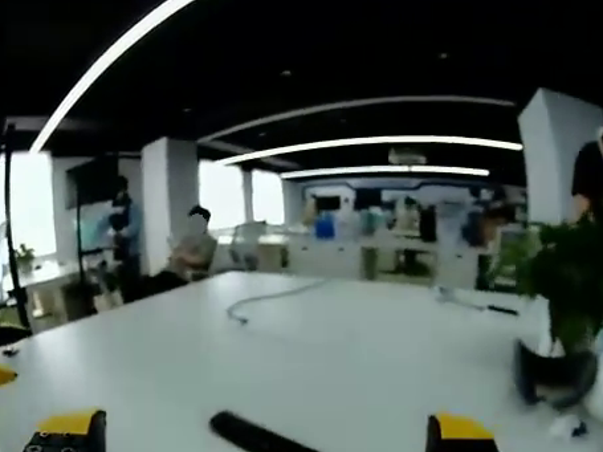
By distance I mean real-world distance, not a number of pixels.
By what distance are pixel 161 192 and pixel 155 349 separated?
368.7 centimetres

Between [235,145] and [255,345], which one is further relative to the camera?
[235,145]

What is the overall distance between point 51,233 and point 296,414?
397.2 cm

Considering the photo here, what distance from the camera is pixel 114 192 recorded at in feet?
5.277

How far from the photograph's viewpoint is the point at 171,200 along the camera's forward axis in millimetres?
3679

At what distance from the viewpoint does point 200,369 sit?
1.391ft

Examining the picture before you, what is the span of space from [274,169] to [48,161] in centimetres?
404.6

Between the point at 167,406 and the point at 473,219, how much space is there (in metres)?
3.371

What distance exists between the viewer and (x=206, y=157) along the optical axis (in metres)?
4.714

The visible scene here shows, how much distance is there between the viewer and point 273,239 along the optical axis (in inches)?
127.08

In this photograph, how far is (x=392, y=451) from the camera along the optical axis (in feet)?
0.757

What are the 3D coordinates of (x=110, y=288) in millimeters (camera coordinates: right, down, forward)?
(-1624, 475, 1957)

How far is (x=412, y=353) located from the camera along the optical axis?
1.553 feet

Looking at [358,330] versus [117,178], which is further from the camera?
[117,178]

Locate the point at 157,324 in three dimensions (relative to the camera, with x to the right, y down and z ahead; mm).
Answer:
(-378, 249, 633)

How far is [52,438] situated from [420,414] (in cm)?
39.8

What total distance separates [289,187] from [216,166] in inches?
57.19

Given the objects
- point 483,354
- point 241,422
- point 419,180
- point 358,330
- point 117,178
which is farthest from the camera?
point 419,180

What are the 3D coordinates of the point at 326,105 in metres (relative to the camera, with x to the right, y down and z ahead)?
(0.360, -1.571, 3.401)

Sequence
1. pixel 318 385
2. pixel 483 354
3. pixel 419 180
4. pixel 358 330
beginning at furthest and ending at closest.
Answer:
pixel 419 180, pixel 358 330, pixel 483 354, pixel 318 385

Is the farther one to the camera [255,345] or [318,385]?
[255,345]

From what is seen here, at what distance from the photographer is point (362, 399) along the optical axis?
0.340 meters

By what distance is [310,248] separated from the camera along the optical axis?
9.375ft
